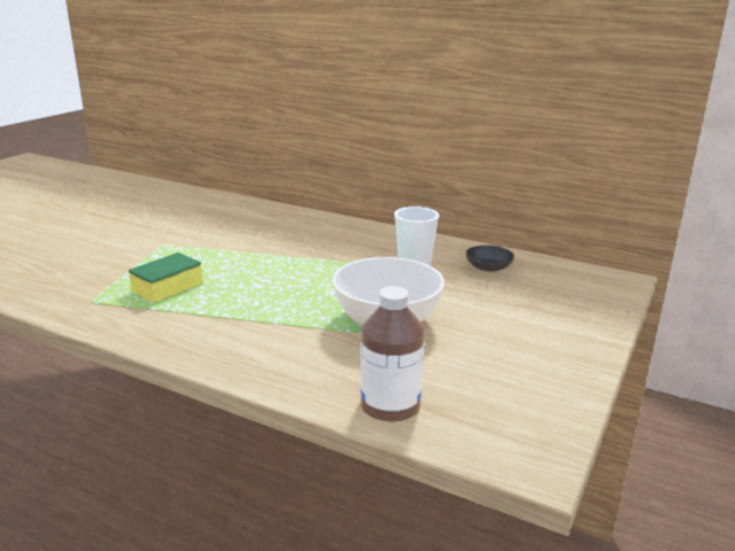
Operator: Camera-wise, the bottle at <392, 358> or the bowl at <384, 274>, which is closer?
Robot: The bottle
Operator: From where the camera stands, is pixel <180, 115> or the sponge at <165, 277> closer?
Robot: The sponge at <165, 277>
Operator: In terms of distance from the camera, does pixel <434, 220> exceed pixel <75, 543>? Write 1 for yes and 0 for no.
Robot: 0
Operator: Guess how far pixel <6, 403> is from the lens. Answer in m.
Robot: 2.0 metres
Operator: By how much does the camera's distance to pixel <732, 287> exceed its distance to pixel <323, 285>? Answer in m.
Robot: 0.9 metres
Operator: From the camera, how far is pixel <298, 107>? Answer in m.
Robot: 1.6 metres
